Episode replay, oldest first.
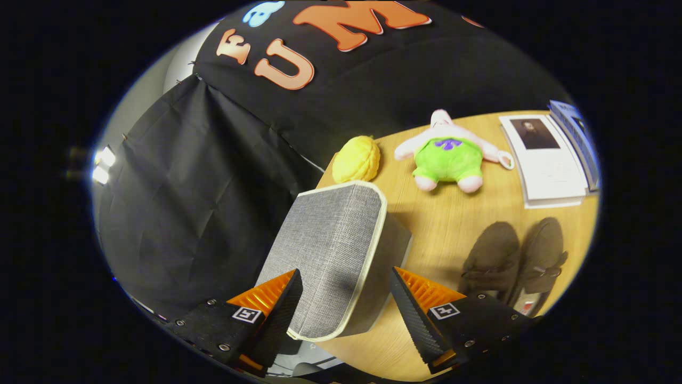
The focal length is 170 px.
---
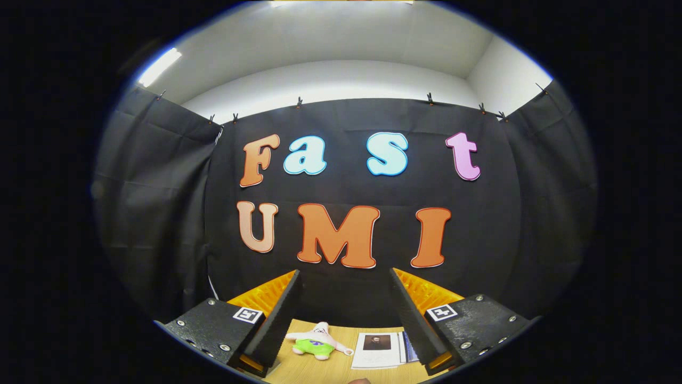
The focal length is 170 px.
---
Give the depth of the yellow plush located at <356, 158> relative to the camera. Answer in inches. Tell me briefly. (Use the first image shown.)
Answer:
That's 18.6 inches.
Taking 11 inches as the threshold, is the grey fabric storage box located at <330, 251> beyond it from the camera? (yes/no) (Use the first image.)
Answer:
no
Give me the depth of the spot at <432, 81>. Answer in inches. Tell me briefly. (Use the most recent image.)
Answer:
Depth: 47.6 inches.
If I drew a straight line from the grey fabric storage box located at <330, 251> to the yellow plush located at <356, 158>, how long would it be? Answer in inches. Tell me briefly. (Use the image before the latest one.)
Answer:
They're about 13.2 inches apart.
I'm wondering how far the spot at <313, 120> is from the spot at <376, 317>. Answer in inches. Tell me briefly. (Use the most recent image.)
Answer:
It comes to 50.2 inches.
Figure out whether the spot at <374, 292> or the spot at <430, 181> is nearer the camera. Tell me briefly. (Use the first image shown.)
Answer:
The nearer one is the spot at <374, 292>.
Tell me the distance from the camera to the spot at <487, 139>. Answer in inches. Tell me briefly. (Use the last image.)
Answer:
Looks like 28.5 inches.
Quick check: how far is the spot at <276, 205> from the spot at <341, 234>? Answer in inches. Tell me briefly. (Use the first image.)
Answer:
Around 33.1 inches, point to point.
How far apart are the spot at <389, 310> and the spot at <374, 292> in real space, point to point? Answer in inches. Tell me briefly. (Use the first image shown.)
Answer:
~3.3 inches
